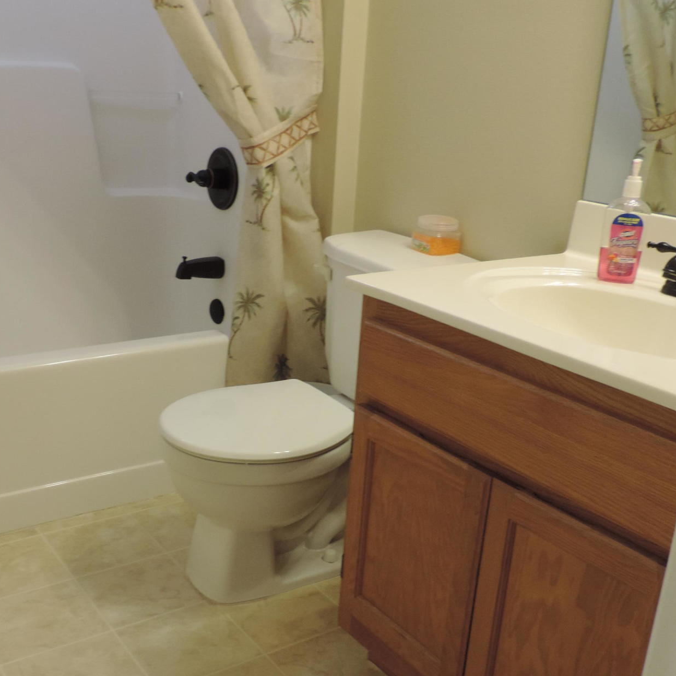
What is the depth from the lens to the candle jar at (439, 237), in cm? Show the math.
Edges: (411, 238), (461, 238)
Actual span across the line of sight ≈ 11.3 cm
Apparent span = 461 − 411 = 50 px
Focal length ≈ 880 px
Distance = focal length × actual span / apparent span = 880 × 11.3 / 50 = 198.9 cm
